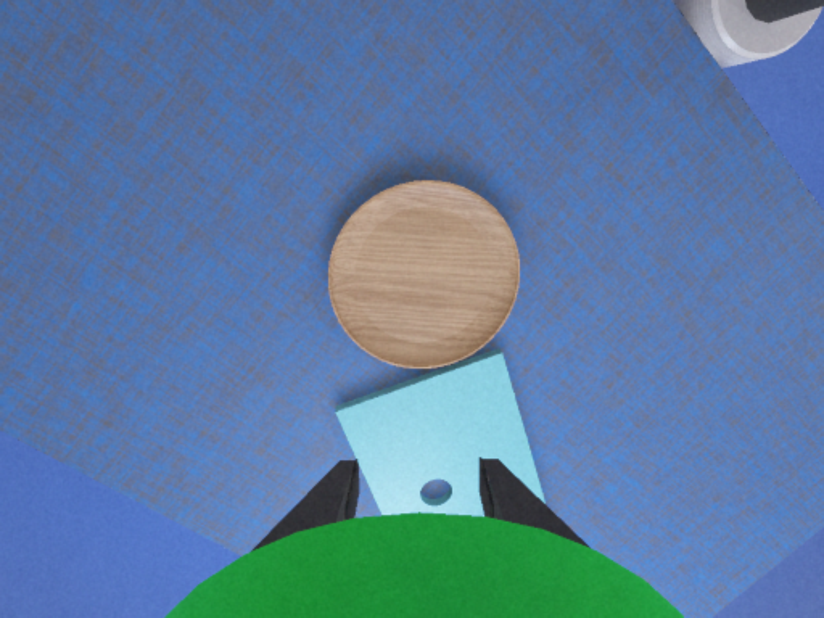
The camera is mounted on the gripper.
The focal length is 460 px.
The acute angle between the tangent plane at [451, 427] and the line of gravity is 90°.
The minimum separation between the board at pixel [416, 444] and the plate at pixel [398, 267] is 0.8 centimeters.
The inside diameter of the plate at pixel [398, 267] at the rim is 15.2 centimeters.
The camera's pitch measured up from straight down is 20°.
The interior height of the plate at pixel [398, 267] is 0.9 centimeters.
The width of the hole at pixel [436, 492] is 3.1 centimeters.
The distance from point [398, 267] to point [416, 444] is 16.4 centimeters.
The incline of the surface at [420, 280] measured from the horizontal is 0°.
